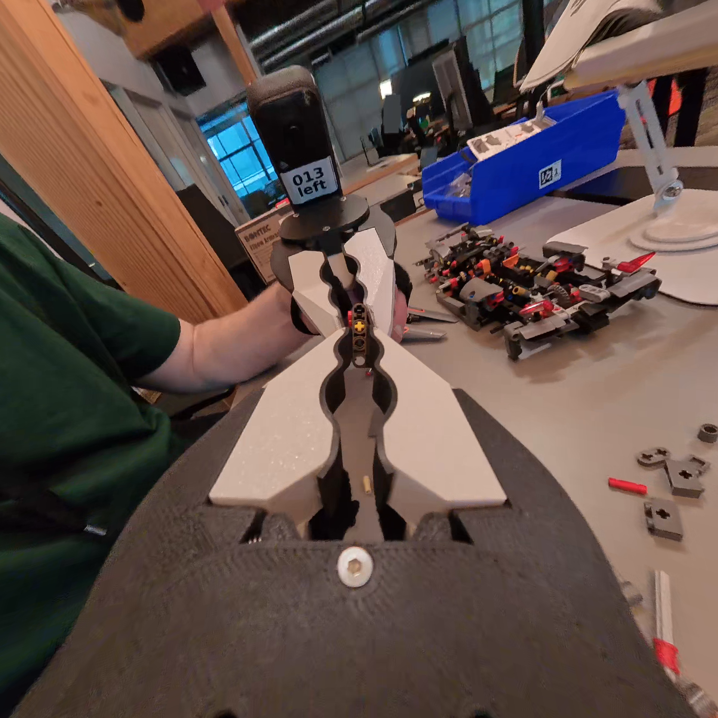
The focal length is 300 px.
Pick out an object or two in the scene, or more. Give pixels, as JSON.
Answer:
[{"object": "half-built car", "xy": [540, 287]}]

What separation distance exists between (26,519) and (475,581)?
0.305 m

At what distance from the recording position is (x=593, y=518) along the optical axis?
0.525ft

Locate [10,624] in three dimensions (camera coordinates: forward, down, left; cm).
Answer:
(18.6, 16.4, 21.6)

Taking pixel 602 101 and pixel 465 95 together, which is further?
pixel 465 95

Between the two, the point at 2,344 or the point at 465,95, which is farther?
the point at 465,95

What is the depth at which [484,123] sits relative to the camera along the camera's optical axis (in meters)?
2.029

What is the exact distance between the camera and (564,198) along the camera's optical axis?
0.492 metres

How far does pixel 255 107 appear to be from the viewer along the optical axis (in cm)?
17.8

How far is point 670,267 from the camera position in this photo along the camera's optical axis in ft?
0.900

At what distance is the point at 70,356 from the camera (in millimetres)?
278

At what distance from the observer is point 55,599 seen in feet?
0.675

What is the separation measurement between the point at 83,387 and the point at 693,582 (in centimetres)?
43.2

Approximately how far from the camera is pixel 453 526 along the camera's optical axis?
61mm

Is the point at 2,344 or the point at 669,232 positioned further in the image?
the point at 669,232

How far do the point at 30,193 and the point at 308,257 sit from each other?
270.7cm

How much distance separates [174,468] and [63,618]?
0.854 ft

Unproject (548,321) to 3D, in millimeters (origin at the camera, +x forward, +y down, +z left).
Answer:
(244, -30, -153)
